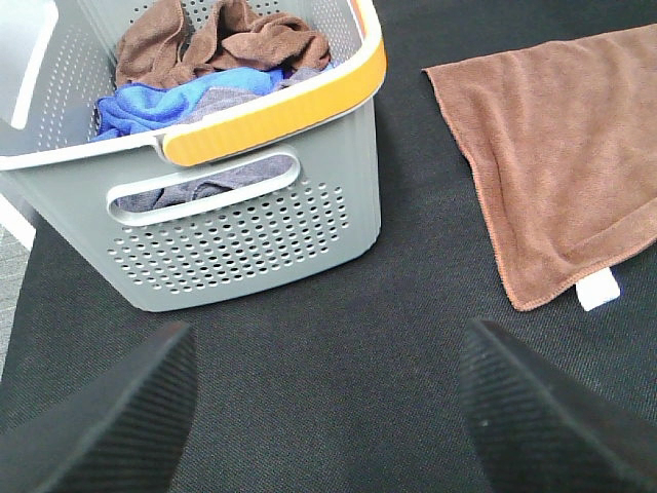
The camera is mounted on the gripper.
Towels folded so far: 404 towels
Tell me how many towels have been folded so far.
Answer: So far, 404 towels have been folded.
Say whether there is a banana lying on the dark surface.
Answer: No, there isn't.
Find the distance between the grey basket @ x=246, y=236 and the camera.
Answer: 366 mm
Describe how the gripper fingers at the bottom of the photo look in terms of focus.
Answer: Blurry and out of focus.
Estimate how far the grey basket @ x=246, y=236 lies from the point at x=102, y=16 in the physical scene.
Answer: 359 mm
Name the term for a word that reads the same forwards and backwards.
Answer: A palindrome.
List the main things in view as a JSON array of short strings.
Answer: ["laundry basket", "brown cloths", "blue cloth", "grey cloth", "white tag", "black surface", "gripper fingers"]
